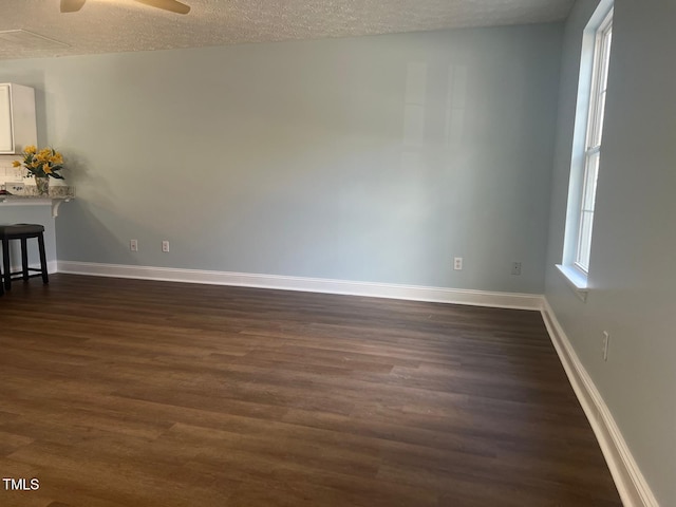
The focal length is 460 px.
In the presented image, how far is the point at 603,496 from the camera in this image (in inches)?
62.6

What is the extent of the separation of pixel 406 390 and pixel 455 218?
222 cm

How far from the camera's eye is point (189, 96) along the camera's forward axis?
480 centimetres

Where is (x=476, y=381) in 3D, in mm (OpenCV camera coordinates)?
(768, 710, 2539)

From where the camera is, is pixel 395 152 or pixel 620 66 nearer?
pixel 620 66

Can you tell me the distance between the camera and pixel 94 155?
5184 millimetres

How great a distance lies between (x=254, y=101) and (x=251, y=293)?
1.92 metres

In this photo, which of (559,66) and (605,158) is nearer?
(605,158)

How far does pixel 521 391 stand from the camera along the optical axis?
2.42m

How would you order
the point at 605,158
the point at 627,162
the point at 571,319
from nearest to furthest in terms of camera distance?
the point at 627,162 → the point at 605,158 → the point at 571,319

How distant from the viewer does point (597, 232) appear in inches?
89.3

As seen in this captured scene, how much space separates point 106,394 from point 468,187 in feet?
10.7

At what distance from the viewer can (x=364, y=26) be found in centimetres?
401

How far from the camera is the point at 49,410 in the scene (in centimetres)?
216

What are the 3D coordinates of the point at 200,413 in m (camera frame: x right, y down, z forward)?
(-0.64, 0.75, 2.14)

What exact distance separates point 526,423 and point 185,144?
420 centimetres

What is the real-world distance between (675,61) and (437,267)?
299 cm

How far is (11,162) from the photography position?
5590 mm

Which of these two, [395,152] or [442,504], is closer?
[442,504]

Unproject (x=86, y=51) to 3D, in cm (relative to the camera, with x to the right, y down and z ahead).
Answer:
(-268, -215, 488)

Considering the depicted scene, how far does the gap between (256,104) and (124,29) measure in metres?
1.32

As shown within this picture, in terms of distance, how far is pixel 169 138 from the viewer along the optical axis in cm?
492

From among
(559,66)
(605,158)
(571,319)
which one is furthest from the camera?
(559,66)
